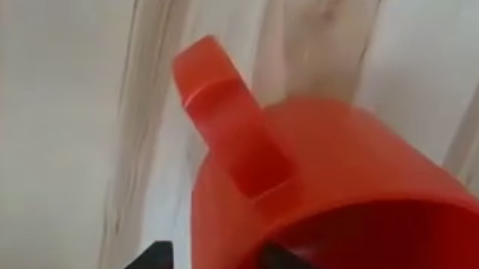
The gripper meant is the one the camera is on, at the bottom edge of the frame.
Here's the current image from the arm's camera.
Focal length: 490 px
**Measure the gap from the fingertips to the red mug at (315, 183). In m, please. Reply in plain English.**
The Euclidean distance from the gripper fingertips to the red mug at (315, 183) is 0.028 meters.

